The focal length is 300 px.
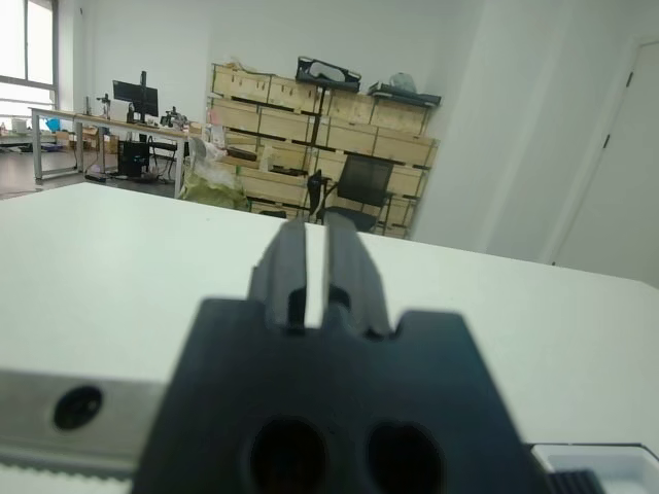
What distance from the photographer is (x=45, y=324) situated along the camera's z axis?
0.24 m

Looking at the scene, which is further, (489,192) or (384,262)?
(489,192)

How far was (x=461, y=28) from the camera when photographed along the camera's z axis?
7.911 ft

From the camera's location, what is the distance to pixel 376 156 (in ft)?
8.84

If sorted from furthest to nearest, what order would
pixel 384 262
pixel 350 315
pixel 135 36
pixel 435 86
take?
pixel 135 36 > pixel 435 86 > pixel 384 262 > pixel 350 315

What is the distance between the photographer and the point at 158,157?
4132 millimetres

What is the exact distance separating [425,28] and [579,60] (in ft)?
4.27

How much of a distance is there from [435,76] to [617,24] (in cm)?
128.2

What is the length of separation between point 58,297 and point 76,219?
239 mm

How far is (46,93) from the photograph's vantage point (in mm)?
4056

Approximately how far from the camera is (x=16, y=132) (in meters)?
3.88

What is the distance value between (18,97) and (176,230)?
528.0 centimetres

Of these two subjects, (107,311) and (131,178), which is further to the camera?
(131,178)

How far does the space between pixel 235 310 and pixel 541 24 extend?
305.7 cm

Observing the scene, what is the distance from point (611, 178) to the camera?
6.739 ft

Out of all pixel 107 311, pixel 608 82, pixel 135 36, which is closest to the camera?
pixel 107 311

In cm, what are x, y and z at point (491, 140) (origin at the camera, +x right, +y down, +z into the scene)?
(140.7, -86.2, 240.4)

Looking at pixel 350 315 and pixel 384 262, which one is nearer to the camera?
pixel 350 315

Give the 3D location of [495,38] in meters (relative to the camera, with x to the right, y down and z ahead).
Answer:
(1.309, -1.520, 2.158)

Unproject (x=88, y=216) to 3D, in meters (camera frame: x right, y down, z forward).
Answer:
(-0.358, -0.051, 0.478)

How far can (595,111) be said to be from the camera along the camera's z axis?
84.04 inches

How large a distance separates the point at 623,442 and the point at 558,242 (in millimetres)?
2688

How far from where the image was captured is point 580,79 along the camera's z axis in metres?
2.10
